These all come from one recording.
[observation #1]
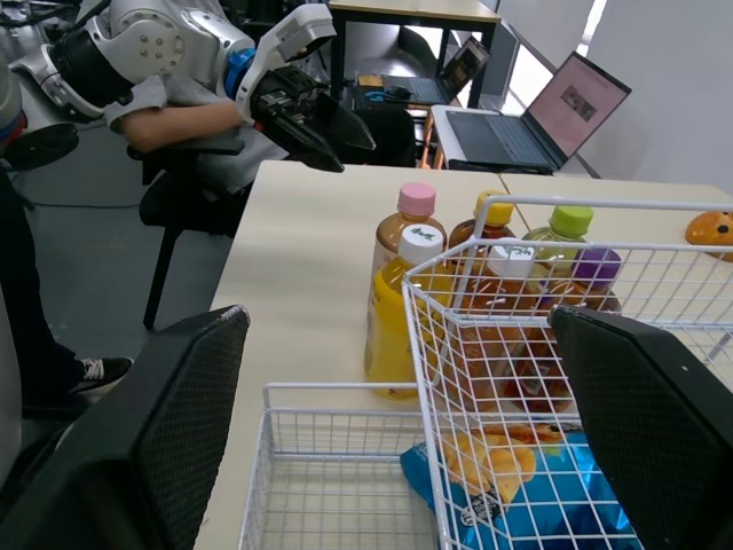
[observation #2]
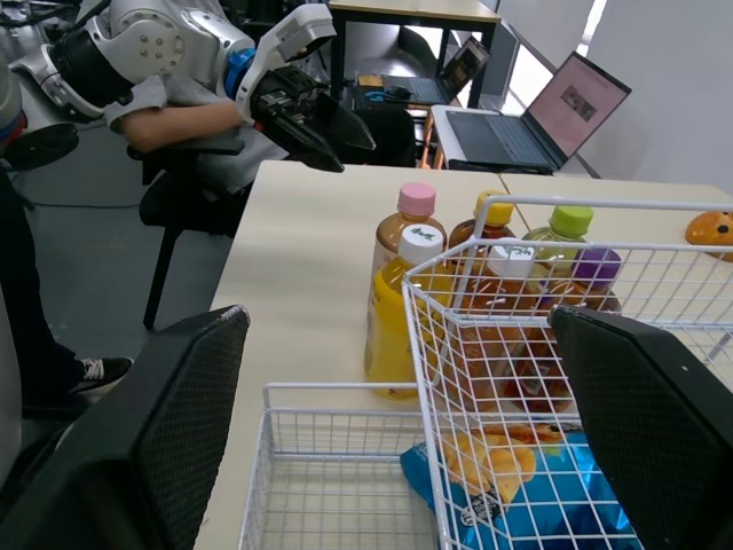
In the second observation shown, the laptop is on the right.
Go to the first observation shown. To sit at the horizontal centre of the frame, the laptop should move left.
